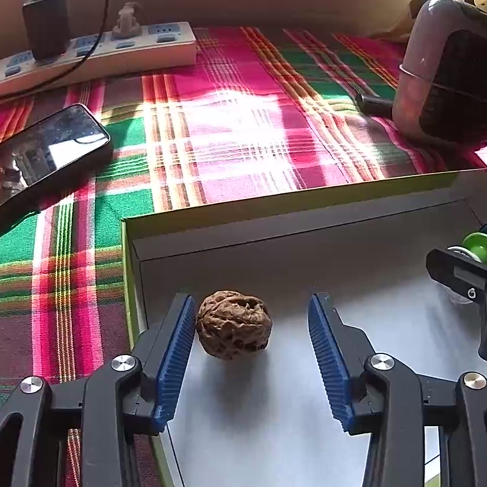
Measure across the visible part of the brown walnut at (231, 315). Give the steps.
Physical span: about 2.7 cm
Endpoints: (224, 290), (242, 355)
Span in the image = sqrt((242 - 224)^2 + (355 - 290)^2) = 67 px
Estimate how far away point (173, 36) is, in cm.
27.5
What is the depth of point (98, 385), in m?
0.07
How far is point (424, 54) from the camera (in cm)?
19.3
